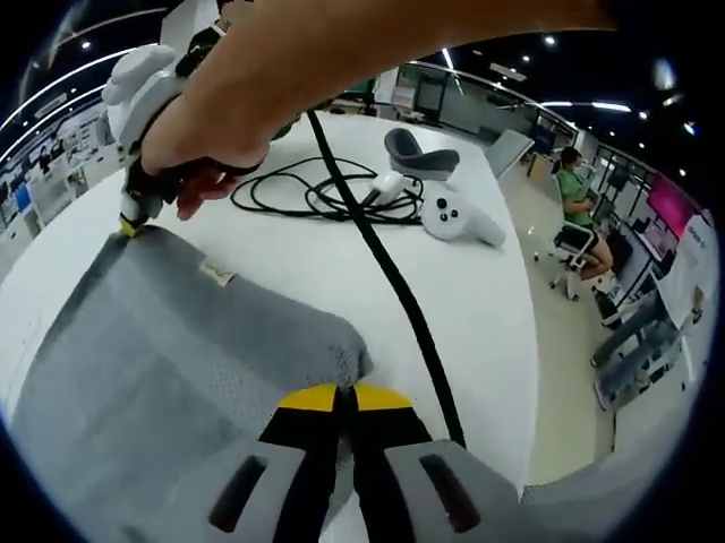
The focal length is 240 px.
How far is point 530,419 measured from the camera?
141 millimetres

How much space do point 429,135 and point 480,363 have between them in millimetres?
1144

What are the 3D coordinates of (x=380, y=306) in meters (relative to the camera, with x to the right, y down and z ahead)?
(0.022, 0.027, 0.220)

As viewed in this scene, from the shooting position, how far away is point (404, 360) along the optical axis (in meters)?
0.183

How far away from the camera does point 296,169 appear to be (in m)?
0.437

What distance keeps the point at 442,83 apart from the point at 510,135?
18.143 ft

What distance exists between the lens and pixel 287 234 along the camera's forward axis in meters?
0.281

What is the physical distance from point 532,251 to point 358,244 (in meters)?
2.385

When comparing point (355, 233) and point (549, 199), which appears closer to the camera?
point (355, 233)

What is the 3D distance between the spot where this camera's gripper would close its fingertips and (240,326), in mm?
80

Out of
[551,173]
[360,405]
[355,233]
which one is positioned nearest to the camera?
[360,405]

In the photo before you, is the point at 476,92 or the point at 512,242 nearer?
the point at 512,242

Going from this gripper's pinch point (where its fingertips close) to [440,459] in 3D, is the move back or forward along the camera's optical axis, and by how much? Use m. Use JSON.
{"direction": "back", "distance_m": 0.070}

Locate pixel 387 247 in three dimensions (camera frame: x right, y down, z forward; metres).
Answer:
(0.038, -0.035, 0.285)

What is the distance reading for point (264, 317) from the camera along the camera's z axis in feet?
0.501

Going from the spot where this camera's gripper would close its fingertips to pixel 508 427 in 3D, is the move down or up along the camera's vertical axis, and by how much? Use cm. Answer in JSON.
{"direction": "down", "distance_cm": 7.4}

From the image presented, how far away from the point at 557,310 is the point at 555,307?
36mm

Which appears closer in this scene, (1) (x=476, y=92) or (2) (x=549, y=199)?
(2) (x=549, y=199)

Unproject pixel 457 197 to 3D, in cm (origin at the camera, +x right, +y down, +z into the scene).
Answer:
(14.0, -10.9, 29.9)

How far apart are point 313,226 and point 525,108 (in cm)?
708.1

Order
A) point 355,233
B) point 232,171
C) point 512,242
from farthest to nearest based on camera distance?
1. point 512,242
2. point 355,233
3. point 232,171

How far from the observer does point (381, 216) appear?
0.319m

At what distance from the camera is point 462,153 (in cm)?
81.5

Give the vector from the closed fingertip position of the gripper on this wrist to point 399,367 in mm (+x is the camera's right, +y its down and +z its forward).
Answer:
(37, 21, 54)

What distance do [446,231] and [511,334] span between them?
157 mm

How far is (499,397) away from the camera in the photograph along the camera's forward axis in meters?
0.160

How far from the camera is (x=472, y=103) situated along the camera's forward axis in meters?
4.298
